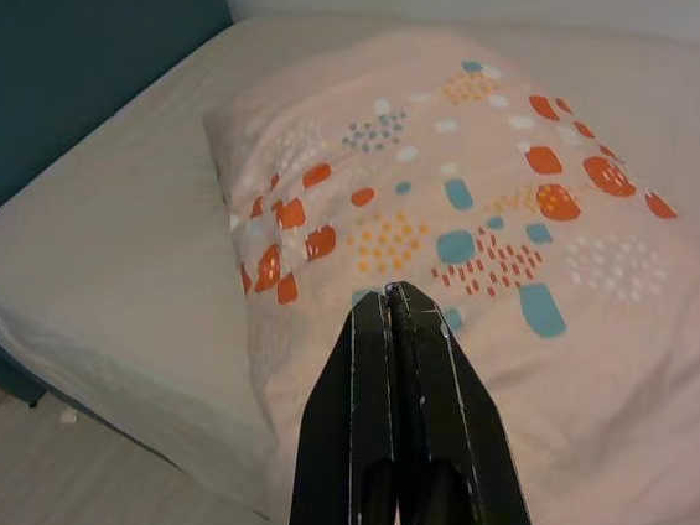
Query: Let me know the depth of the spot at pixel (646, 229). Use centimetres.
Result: 35.5 centimeters
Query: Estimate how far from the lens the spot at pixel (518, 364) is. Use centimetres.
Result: 30.7 centimeters
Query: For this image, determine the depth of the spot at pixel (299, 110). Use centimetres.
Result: 49.2 centimeters
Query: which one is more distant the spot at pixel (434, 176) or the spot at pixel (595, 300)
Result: the spot at pixel (434, 176)
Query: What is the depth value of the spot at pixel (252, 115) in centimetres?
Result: 54.5 centimeters
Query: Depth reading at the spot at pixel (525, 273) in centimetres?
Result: 33.5 centimeters
